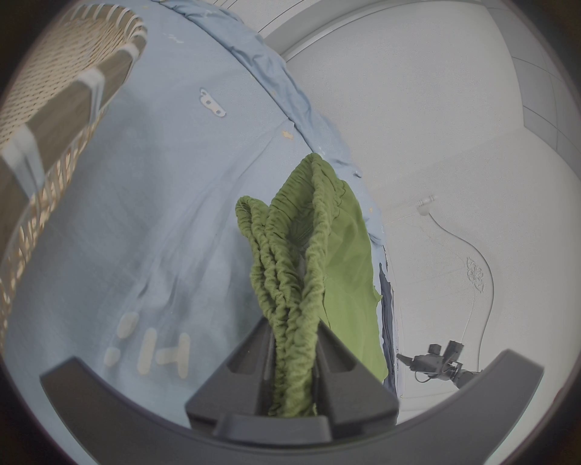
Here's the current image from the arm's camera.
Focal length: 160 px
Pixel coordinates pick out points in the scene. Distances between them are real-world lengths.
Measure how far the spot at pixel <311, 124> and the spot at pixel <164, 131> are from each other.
My estimate is 446 mm.
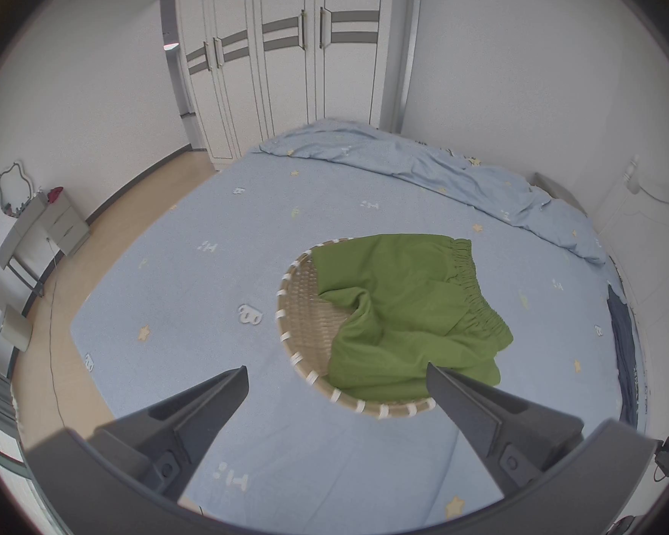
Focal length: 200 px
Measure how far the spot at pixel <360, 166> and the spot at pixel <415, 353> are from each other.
My estimate is 650 mm.
